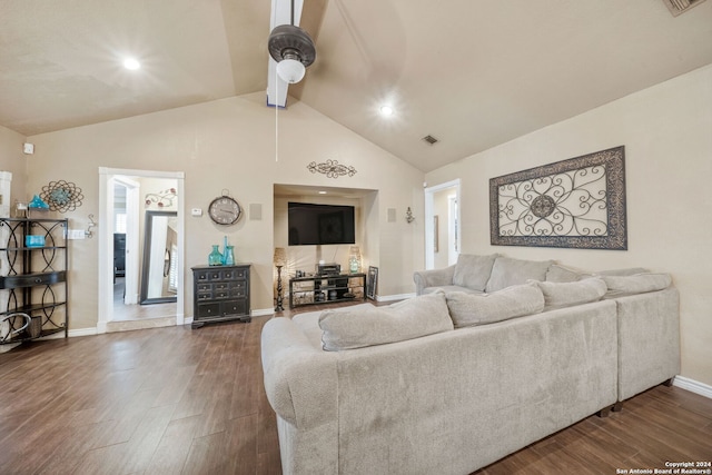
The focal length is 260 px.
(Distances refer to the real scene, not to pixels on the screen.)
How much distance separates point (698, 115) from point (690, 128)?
3.8 inches

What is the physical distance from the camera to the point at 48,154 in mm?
3312

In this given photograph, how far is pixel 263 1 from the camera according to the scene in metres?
2.43

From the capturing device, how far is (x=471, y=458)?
1305 mm

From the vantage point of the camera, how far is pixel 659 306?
2.00 metres

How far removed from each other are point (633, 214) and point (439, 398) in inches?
105

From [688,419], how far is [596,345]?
0.87 meters

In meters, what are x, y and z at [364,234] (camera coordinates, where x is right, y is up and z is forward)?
(0.18, 0.07, 5.59)

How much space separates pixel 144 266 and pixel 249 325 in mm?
2650

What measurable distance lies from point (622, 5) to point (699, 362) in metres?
2.75

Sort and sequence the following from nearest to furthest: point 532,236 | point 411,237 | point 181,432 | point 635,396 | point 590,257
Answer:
point 181,432
point 635,396
point 590,257
point 532,236
point 411,237

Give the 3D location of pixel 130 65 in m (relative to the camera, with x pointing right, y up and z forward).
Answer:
(-2.30, 1.76, 2.71)

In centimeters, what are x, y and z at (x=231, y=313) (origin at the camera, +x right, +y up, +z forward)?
(-180, -110, 383)

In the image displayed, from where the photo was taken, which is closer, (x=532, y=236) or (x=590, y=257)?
(x=590, y=257)

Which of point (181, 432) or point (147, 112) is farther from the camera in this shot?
point (147, 112)

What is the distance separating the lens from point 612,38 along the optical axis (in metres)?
2.05

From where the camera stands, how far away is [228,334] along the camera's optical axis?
3445 millimetres

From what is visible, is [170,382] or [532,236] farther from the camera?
[532,236]

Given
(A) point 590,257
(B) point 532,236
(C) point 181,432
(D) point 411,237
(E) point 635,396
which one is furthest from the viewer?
(D) point 411,237

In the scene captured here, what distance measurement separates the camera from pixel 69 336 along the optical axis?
3352 mm

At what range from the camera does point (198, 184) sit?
12.8 ft

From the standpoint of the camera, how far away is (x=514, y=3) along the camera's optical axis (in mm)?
2047

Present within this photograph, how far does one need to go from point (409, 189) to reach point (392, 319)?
4.29 metres
